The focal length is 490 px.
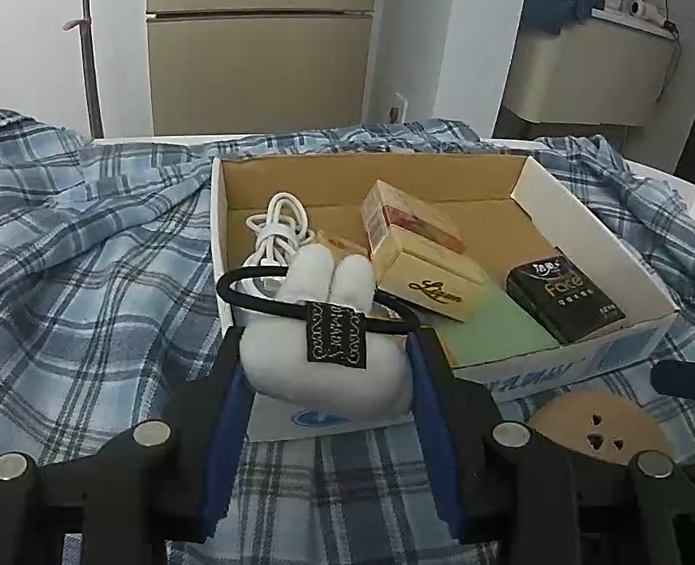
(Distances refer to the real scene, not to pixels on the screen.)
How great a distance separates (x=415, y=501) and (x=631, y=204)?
28.4cm

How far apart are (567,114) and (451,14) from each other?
595 mm

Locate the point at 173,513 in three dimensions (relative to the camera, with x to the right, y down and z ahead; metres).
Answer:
(-0.026, 0.036, 0.066)

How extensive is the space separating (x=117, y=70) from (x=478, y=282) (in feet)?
4.94

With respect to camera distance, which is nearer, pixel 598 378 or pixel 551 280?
pixel 598 378

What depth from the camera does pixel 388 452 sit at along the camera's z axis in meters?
0.21

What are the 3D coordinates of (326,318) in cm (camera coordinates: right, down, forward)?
(-0.5, 0.9, 12.0)

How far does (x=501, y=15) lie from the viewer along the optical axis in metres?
1.19

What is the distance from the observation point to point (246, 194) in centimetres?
31.9

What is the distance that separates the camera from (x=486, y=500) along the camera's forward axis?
0.229 feet

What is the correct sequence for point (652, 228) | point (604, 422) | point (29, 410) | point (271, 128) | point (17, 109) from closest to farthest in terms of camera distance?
point (29, 410) < point (604, 422) < point (652, 228) < point (271, 128) < point (17, 109)

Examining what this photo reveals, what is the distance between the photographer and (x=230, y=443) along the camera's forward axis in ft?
0.29

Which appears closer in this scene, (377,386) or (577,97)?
(377,386)

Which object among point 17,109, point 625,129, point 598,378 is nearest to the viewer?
point 598,378

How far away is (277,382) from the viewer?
112mm

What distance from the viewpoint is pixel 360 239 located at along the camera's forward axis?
316 mm

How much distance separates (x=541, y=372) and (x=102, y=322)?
217mm

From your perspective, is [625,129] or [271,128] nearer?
[271,128]

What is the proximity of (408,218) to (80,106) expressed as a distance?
1.52m

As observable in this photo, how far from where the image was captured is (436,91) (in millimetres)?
1311

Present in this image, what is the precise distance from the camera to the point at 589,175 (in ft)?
1.24

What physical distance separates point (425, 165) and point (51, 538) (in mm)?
324

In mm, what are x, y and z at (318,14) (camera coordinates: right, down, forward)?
(-62, -594, 982)
